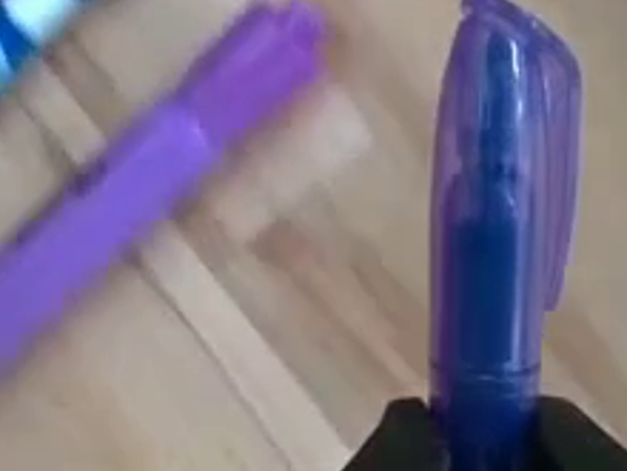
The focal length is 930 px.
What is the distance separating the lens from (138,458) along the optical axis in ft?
0.643

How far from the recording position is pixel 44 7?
18.4 cm

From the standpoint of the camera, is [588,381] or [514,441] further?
[588,381]

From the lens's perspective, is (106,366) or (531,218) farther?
(106,366)

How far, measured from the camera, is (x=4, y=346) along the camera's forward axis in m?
0.185

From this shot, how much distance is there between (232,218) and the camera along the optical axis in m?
0.188

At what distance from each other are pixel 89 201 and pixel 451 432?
10.8cm

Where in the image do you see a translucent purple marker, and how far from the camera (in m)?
(485, 335), 0.091 m

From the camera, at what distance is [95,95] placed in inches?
7.60

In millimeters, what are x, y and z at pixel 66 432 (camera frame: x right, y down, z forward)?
(-52, 42, 200)

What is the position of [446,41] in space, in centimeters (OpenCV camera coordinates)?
(2.6, -3.7, 17.5)

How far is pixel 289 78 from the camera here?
17.3 cm

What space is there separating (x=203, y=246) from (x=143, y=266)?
0.045ft

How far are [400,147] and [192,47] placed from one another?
4.6cm

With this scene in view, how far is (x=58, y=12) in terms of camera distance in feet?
0.610

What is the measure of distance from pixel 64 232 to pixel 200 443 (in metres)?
0.051

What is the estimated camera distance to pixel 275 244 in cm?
18.6
